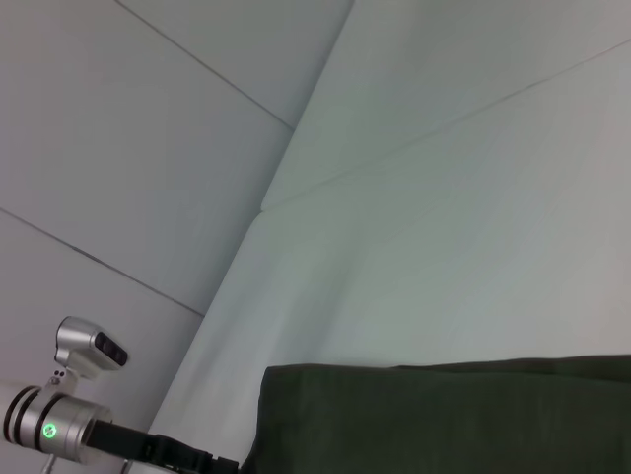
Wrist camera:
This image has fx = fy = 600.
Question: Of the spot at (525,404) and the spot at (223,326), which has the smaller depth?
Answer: spot at (525,404)

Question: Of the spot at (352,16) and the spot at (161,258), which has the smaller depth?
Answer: spot at (161,258)

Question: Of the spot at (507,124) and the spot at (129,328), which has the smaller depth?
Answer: spot at (507,124)

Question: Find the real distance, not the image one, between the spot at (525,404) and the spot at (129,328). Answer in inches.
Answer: 30.6

